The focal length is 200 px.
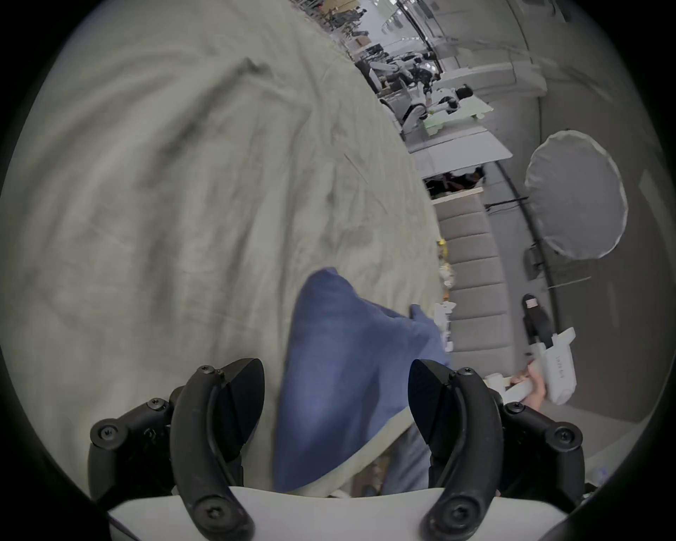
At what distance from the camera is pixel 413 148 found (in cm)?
301.5

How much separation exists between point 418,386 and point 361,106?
1.449ft

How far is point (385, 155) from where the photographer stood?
1.204 ft

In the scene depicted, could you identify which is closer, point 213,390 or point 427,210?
point 213,390

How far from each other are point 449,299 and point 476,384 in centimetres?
106.8

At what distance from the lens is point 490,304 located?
835mm

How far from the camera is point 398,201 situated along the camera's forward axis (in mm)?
374

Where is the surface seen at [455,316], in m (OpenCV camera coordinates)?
(0.617, 0.237, 0.926)

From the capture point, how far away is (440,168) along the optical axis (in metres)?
2.408

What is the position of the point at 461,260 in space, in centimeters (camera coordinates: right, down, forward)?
(69.9, -6.3, 100.2)

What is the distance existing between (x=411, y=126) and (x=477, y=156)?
104.8cm

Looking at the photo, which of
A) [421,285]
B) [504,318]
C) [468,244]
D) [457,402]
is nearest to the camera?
[457,402]

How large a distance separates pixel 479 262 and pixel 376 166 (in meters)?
0.967

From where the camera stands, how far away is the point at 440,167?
2.407m

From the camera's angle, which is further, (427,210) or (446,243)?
(446,243)

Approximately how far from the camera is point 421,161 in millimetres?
2736

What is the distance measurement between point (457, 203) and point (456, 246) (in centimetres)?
33.5

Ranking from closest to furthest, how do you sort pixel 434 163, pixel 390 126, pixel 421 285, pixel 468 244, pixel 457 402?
pixel 457 402 → pixel 421 285 → pixel 390 126 → pixel 468 244 → pixel 434 163

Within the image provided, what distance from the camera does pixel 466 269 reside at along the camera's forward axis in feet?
3.174

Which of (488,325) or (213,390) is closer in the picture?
(213,390)

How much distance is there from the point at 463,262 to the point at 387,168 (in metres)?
0.896

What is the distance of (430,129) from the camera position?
2750mm

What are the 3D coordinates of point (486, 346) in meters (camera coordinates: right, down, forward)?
(0.734, 0.372, 0.776)
